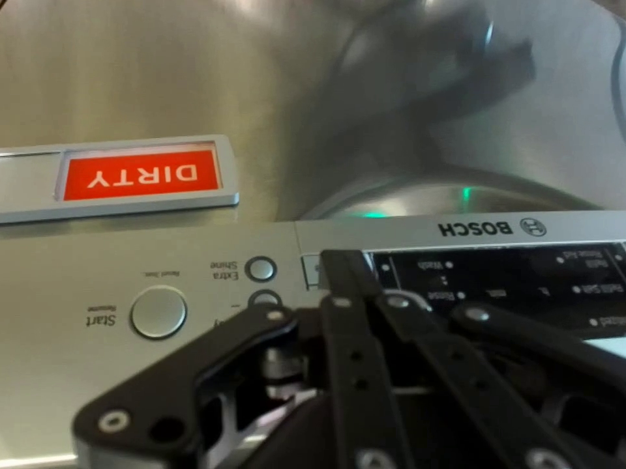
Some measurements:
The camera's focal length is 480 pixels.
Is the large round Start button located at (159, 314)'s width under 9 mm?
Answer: No
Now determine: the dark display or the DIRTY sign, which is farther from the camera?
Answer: The DIRTY sign
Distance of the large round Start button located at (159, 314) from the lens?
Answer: 179 mm
